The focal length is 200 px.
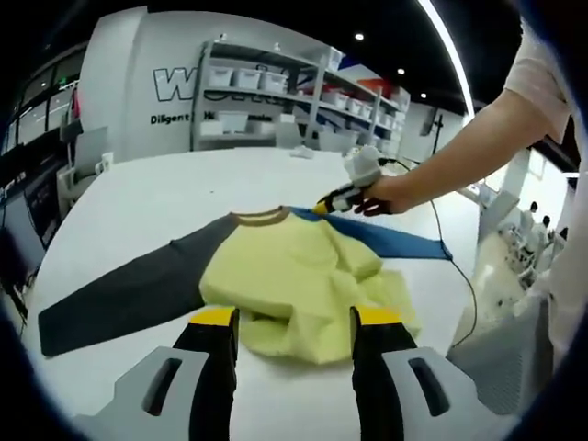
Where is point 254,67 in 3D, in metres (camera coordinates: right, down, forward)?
(-0.621, -2.210, 2.144)

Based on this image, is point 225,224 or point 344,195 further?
point 344,195

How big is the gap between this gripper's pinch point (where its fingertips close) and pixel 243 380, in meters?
0.12

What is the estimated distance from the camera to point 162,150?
1977 millimetres

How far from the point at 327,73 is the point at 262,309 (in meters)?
3.13

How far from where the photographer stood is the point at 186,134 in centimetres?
209.9

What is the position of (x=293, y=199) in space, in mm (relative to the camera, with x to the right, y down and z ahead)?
(-11, -54, 522)

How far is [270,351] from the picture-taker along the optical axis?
0.537 feet

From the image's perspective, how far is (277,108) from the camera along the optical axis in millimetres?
2713

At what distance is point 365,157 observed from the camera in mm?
343

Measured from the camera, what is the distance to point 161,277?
0.22 m

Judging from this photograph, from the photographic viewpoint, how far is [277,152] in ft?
3.62

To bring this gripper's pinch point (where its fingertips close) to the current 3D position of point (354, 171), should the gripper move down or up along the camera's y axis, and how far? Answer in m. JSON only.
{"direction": "up", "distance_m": 0.146}

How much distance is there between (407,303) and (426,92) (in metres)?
6.33

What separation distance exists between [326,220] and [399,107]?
5.11m

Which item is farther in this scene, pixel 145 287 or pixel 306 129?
pixel 306 129

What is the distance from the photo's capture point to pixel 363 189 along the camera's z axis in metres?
0.38

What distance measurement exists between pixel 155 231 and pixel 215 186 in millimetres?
253

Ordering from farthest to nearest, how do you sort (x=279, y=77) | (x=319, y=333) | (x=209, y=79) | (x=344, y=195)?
(x=279, y=77), (x=209, y=79), (x=344, y=195), (x=319, y=333)

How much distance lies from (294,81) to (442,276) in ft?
10.92

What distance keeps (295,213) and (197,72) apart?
263.9 cm

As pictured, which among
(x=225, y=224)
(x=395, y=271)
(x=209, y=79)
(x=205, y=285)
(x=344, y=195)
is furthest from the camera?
(x=209, y=79)

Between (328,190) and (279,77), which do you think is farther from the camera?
(279,77)

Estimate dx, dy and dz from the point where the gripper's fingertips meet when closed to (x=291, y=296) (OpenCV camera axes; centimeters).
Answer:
(-0.5, 5.0, 11.9)

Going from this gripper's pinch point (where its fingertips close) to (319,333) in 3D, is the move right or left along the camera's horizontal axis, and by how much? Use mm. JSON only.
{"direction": "right", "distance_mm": 25}

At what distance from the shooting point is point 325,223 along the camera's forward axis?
0.40m

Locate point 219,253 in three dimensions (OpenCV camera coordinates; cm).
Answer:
(-12.4, 5.2, 28.8)
